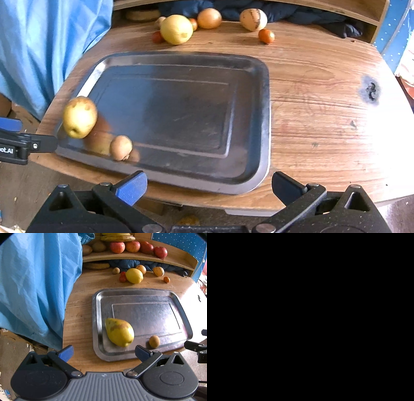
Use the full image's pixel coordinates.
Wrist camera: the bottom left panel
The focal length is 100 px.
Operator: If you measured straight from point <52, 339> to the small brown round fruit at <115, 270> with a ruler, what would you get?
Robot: 35.7 cm
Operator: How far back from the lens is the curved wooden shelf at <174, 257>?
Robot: 34.5 cm
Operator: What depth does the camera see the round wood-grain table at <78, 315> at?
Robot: 26.0 cm
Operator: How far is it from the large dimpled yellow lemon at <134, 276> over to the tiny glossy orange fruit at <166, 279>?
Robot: 16.5 cm
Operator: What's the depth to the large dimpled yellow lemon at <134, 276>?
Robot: 28.2 cm
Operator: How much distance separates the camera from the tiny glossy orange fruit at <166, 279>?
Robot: 31.0 cm
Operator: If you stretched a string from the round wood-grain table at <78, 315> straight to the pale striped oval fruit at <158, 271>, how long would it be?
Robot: 36.0 cm
